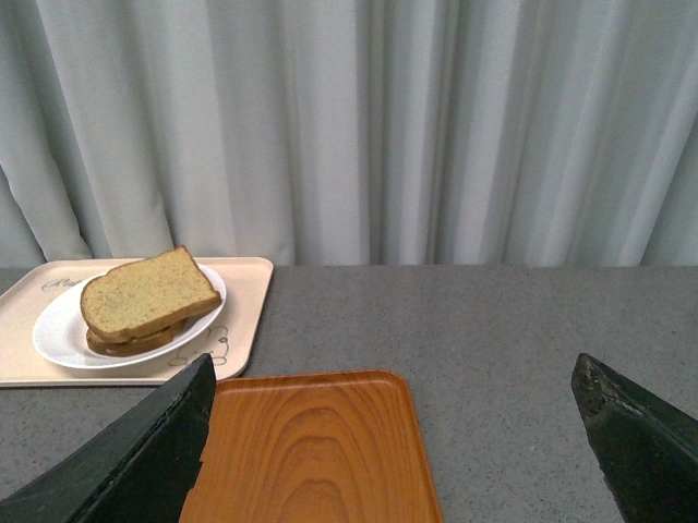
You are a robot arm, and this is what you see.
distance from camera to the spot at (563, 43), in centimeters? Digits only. 56.9
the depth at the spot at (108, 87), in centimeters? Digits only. 54.9
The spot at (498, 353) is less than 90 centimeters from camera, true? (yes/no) Yes.
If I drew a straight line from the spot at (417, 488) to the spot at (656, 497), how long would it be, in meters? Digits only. 0.323
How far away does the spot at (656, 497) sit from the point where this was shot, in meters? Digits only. 0.076
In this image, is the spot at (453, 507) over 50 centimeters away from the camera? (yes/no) No.
